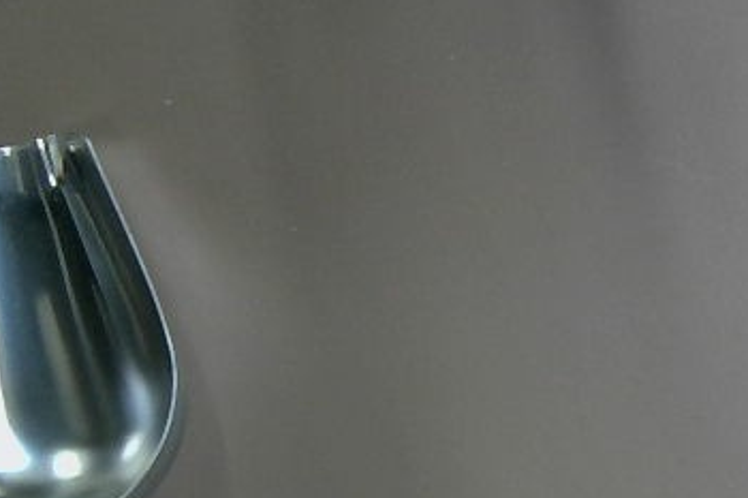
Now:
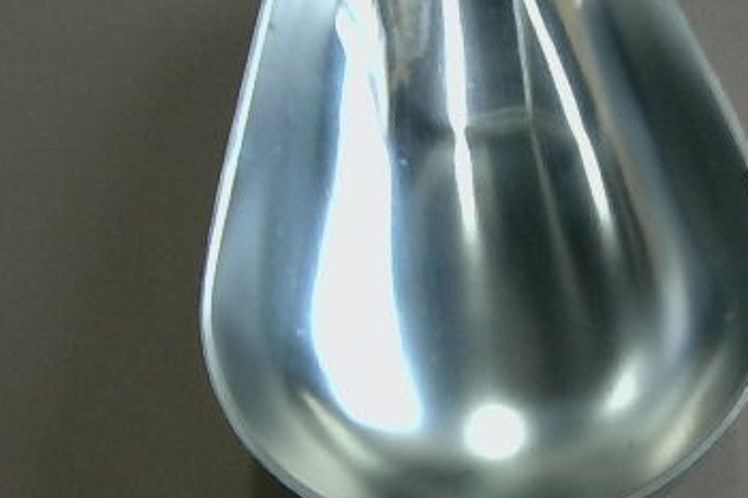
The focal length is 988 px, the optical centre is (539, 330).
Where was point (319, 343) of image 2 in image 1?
out of view
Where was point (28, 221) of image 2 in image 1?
out of view
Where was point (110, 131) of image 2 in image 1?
out of view
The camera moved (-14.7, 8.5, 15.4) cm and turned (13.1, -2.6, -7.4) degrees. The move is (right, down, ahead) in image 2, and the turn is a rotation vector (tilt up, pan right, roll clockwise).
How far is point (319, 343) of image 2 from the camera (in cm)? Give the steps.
Match in image 1: out of view, so can't triangulate
Depth ≈ 18.3 cm
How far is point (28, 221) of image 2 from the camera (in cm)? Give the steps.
Match in image 1: out of view, so can't triangulate
Depth ≈ 21.6 cm
